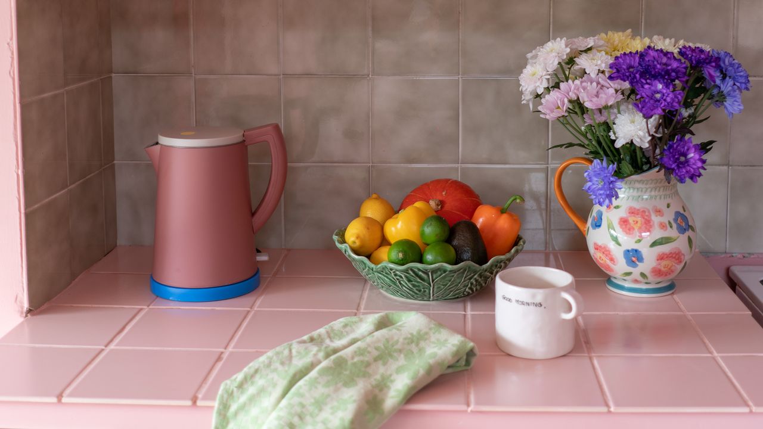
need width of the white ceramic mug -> around 0.10m
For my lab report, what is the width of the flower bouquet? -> around 0.33m
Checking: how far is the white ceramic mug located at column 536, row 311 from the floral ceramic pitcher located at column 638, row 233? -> around 0.23m
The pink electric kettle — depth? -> around 1.65m
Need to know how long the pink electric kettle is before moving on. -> around 0.23m
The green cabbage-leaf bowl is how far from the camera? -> around 1.60m
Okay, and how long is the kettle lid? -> around 0.11m
